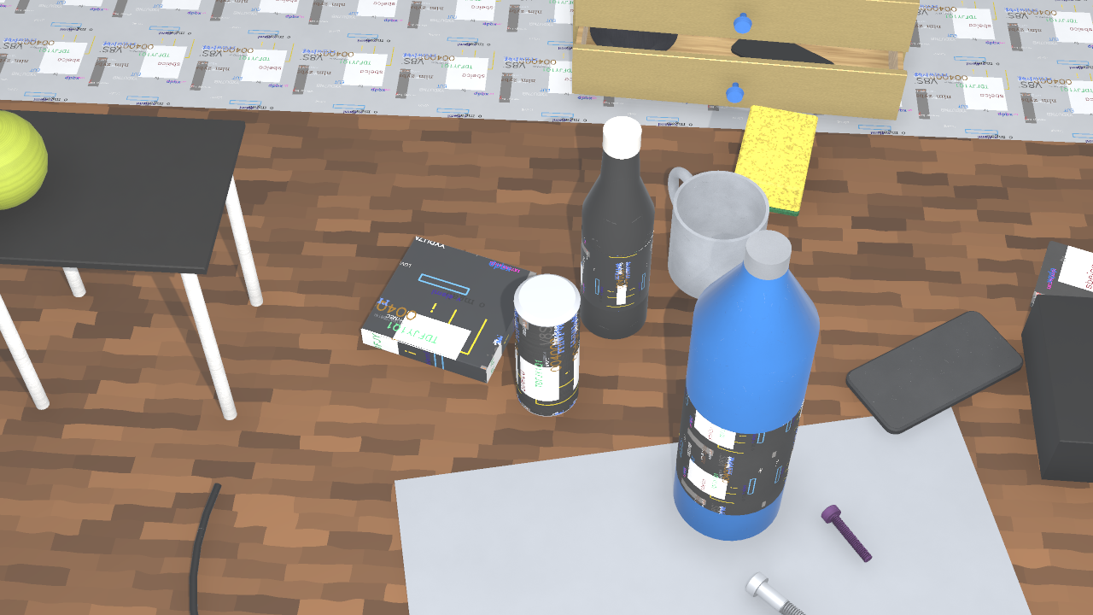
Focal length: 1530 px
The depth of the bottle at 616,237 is 125 cm.
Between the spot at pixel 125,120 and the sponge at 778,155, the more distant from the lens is the sponge at 778,155.
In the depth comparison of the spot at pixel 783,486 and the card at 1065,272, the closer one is the spot at pixel 783,486.
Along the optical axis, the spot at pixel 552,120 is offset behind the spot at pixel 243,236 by 111 cm.
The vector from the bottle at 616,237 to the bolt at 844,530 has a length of 30 cm.
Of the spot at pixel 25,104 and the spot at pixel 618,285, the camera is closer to the spot at pixel 618,285.
